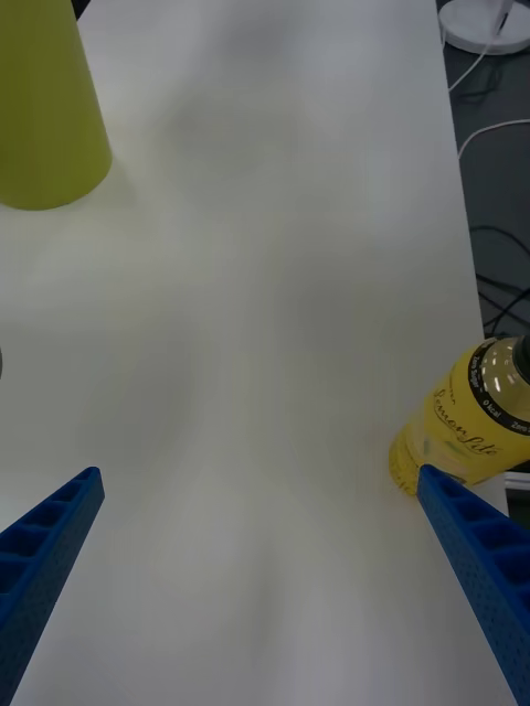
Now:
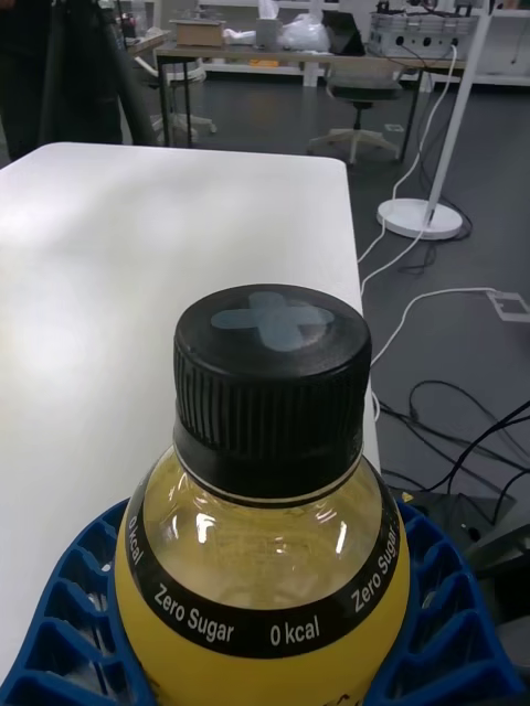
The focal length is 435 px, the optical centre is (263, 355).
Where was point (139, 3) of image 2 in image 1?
out of view
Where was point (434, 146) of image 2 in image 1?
out of view
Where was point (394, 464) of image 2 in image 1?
hidden
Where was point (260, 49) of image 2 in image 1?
out of view
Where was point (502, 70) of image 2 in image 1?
out of view
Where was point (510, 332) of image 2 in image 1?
out of view
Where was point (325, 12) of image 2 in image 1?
out of view
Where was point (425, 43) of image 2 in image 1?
out of view
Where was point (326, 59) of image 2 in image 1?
out of view
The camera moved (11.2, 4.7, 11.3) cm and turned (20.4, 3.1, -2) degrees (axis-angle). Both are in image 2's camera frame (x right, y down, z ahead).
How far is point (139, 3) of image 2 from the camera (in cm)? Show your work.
In image 1: out of view, so can't triangulate
Depth ≈ 242.8 cm
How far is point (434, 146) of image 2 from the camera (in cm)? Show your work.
In image 1: out of view, so can't triangulate
Depth ≈ 336.5 cm
